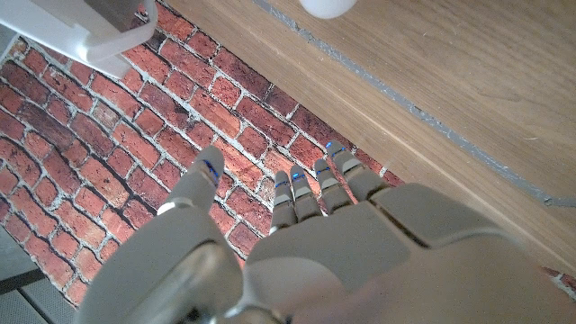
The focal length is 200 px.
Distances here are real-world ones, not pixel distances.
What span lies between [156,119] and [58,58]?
1.181ft

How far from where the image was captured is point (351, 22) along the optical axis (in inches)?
8.70

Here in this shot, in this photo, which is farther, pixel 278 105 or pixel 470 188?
pixel 278 105

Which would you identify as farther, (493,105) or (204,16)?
(204,16)

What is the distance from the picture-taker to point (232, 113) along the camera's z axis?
574mm

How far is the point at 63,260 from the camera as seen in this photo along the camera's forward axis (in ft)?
1.922

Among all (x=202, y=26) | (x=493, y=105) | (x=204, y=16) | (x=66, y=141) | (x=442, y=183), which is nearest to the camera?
(x=493, y=105)

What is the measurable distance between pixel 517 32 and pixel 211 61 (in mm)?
616

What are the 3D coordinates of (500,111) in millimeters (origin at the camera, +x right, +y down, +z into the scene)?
(208, -50, 192)

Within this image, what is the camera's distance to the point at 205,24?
528 mm

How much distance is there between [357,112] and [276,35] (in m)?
0.190

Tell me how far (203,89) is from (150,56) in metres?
0.194

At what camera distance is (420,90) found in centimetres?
23.4

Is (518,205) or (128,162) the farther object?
(128,162)

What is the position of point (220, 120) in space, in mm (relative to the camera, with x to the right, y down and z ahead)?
(-183, -126, 576)

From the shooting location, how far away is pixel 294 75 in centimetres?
42.2

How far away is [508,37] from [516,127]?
9.6cm

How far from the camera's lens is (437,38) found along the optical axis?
0.575 ft

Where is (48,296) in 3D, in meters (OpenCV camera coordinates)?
(-0.721, 0.362, 0.613)

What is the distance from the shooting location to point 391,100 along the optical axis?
284 millimetres

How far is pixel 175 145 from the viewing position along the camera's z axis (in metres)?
0.583

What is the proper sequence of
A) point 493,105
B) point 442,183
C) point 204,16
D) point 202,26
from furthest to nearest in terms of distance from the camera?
point 202,26 → point 204,16 → point 442,183 → point 493,105

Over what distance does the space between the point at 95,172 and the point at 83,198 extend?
0.253 feet
